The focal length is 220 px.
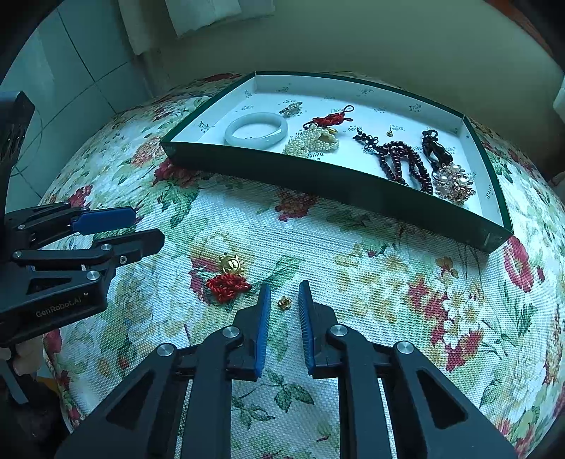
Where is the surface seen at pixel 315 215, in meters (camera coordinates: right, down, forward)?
(0.022, -0.016, 0.159)

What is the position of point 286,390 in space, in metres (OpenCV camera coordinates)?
(0.001, 0.086, 0.099)

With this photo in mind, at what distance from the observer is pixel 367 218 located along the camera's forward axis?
0.504 feet

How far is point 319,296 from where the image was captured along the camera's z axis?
12.7 cm

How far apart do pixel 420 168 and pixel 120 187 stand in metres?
0.325

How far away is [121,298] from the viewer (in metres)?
0.132

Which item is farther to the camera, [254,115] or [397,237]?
[254,115]

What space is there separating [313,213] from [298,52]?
1.598ft

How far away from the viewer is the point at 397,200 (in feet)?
0.438

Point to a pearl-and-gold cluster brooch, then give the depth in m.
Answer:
(454, 184), 0.149 m

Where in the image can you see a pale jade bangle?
(256, 134)

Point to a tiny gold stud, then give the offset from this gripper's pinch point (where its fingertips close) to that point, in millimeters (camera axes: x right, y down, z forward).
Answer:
[389, 133], offset (117, -153, 76)

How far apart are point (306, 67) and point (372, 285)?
1.727 feet

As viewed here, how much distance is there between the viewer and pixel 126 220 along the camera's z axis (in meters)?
0.147

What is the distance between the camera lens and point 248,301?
0.422ft

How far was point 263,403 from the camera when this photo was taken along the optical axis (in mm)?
95

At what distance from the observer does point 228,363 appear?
0.065 meters

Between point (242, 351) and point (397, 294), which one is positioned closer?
point (242, 351)

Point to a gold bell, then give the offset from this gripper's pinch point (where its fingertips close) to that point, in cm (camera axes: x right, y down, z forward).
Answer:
(231, 264), offset (-3.6, -1.8, 0.6)

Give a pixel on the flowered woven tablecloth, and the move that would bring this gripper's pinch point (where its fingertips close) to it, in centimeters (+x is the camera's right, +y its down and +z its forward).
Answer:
(371, 268), offset (5.5, -1.5, 0.4)

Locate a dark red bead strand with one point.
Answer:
[398, 161]

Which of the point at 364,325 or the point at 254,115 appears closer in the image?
the point at 364,325

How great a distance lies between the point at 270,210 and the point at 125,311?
14.2 cm
